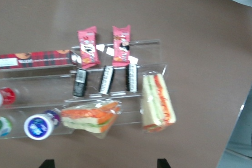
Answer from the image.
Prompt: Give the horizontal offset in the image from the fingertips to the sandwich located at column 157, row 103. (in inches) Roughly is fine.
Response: right: 4

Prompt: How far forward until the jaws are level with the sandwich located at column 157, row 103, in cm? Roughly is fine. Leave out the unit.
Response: 24

